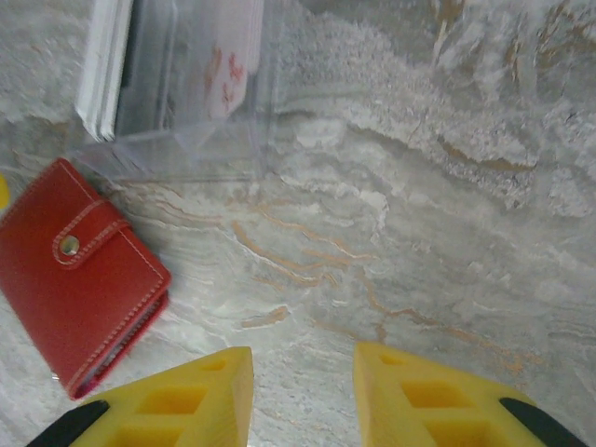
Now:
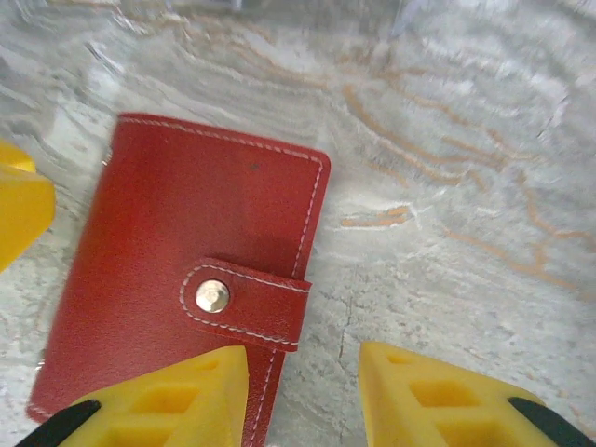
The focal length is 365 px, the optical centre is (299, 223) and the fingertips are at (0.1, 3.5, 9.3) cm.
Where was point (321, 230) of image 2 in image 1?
[229, 332]
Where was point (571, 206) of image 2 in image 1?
[399, 289]
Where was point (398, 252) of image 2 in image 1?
[282, 342]
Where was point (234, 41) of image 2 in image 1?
[157, 199]
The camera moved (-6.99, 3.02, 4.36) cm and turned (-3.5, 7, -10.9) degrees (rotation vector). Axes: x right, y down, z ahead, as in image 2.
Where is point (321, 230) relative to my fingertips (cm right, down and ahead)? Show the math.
Match in image 1: (229, 332)
Lens distortion: small
Without the rotation = (229, 332) rotated by (3.5, -7, 10.9) degrees = (165, 292)
Shift in x = 165 - 321 = -156 px
Pixels from centre = 165 - 299 = -134 px
Depth = (focal length * move right - pixels from centre * move ahead) / shift = (365 * (-6.99) - (-134) * 4.36) / (-156) = (-2551.35 - (-584.24)) / (-156) = -1967.11 / (-156) = 12.6 cm
Right of the camera = (x - centre x) * depth / focal length = (321 - 299) * 12.6 / 365 = 0.8 cm
Down from the camera = (y - centre y) * depth / focal length = (230 - 223) * 12.6 / 365 = 0.2 cm
From the fingertips = (right, down, depth) - fingertips = (0.8, 0.2, 12.6) - (0.1, 3.5, 9.3) = (0.7, -3.3, 3.3) cm
Between the fingers? no
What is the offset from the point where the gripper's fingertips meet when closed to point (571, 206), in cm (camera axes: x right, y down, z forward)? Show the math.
Match in image 1: (399, 289)
Lens distortion: small
Without the rotation = (399, 289) rotated by (3.5, -7, 10.9) degrees = (340, 278)
Shift in x = 340 - 571 = -231 px
Pixels from centre = 340 - 299 = 41 px
Depth = (focal length * move right - pixels from centre * move ahead) / shift = (365 * (-6.99) - 41 * 4.36) / (-231) = (-2551.35 - 178.76) / (-231) = -2730.11 / (-231) = 11.8 cm
Right of the camera = (x - centre x) * depth / focal length = (571 - 299) * 11.8 / 365 = 8.8 cm
Down from the camera = (y - centre y) * depth / focal length = (206 - 223) * 11.8 / 365 = -0.5 cm
From the fingertips = (right, down, depth) - fingertips = (8.8, -0.5, 11.8) - (0.1, 3.5, 9.3) = (8.7, -4.0, 2.5) cm
Between the fingers? no
